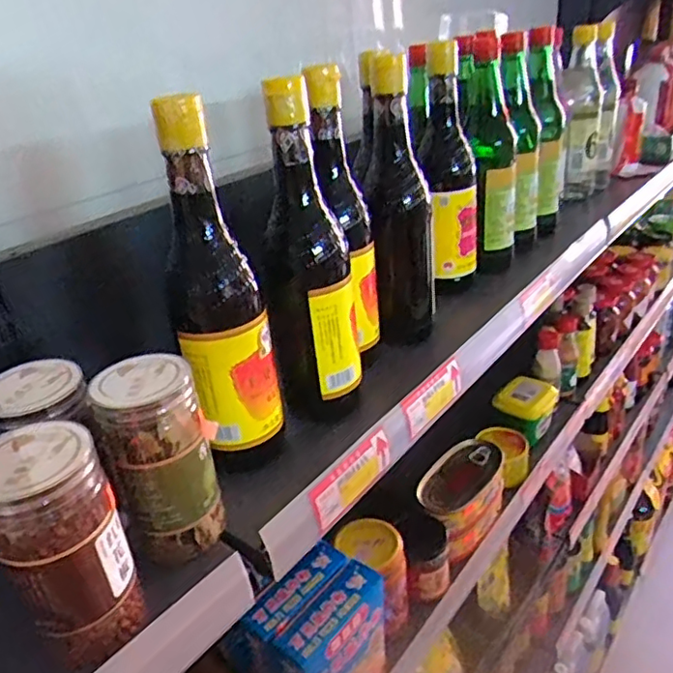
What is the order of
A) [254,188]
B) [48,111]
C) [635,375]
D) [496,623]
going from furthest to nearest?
[635,375], [48,111], [496,623], [254,188]

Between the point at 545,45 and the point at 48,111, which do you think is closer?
the point at 545,45

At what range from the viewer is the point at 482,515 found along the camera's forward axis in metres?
0.721

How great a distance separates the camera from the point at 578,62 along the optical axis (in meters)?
1.006

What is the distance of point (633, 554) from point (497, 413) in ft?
4.175

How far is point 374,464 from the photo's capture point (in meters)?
0.460

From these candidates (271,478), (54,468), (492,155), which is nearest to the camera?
(54,468)

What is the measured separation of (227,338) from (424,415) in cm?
18.6

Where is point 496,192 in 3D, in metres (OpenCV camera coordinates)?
(0.190, -0.170, 0.723)

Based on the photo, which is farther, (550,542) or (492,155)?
(550,542)

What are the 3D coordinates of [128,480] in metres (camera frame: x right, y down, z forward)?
(-0.122, 0.084, 0.357)

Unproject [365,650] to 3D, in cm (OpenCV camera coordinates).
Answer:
(2.6, 28.1, 54.5)

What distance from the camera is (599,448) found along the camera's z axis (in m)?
1.284

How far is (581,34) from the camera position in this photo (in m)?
0.988

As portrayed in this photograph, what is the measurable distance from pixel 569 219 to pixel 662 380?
74.9 centimetres

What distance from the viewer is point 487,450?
77.8 centimetres

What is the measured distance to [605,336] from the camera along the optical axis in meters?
1.100

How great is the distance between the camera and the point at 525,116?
769mm

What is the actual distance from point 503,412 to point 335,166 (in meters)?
0.517

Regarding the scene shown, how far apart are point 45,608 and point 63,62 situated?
3.861 ft

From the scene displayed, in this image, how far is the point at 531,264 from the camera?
814 millimetres

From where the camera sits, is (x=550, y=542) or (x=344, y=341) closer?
(x=344, y=341)

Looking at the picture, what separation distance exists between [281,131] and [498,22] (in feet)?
5.904
